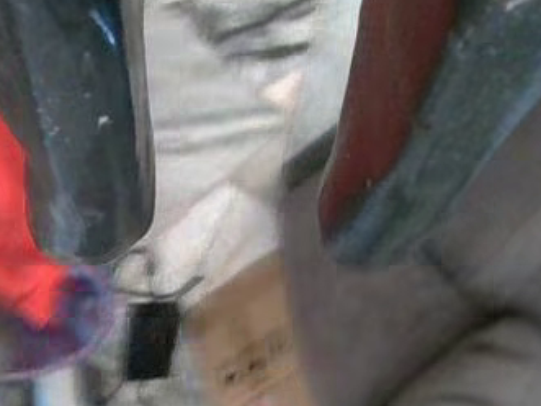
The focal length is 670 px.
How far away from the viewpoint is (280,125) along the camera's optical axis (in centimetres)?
90.1

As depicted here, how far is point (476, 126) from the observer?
7.0 cm

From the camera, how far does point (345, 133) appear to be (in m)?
0.093

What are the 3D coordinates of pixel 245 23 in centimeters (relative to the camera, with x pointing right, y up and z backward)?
(-3.1, 21.4, -81.2)

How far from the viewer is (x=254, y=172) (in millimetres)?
926

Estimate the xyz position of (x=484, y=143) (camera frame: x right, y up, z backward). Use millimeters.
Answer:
(22, 6, -73)

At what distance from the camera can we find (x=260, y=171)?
3.041ft

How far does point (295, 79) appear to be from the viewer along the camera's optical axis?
873mm

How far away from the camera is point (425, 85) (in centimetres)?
6.7

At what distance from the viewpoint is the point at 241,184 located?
3.046 feet

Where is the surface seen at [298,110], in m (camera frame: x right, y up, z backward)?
(0.034, 0.121, -0.897)

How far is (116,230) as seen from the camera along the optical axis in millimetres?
85
